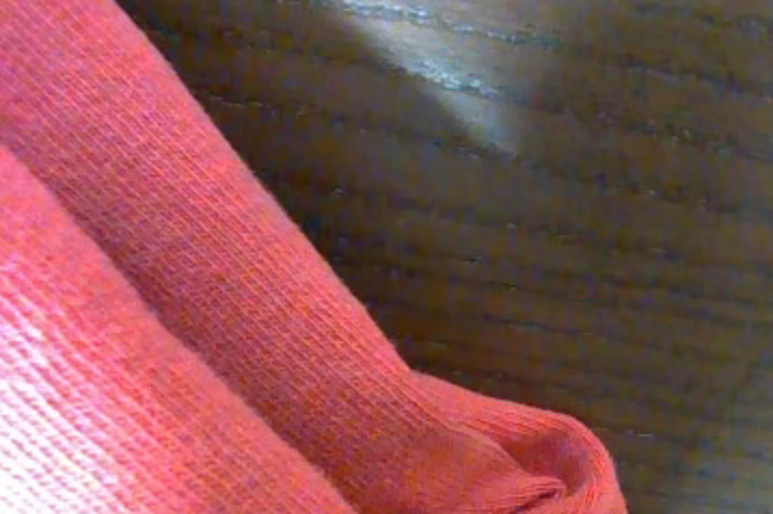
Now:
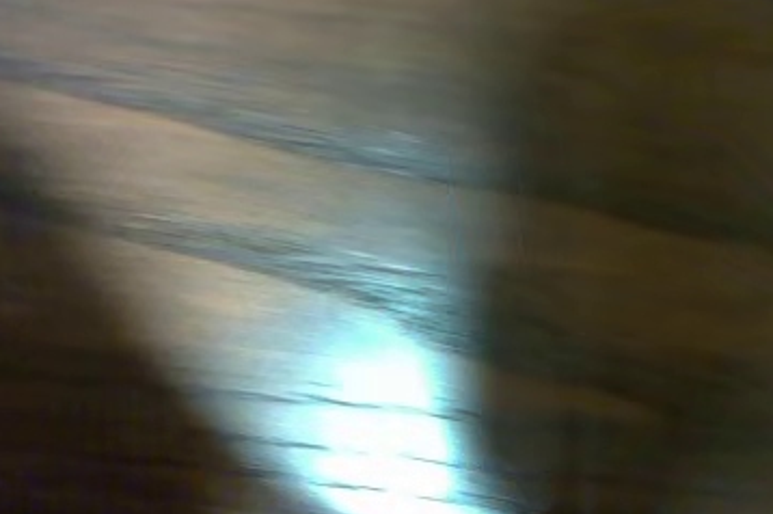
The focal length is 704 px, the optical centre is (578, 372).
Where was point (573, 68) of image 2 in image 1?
out of view
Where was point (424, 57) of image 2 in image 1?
out of view
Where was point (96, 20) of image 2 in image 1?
out of view
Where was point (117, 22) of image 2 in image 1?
out of view
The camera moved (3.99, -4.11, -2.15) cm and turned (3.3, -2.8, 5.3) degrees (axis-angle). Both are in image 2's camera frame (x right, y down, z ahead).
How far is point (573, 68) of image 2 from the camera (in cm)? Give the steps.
In image 1: out of view, so can't triangulate
Depth ≈ 7.2 cm
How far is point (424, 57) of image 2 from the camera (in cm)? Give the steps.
In image 1: out of view, so can't triangulate
Depth ≈ 7.3 cm
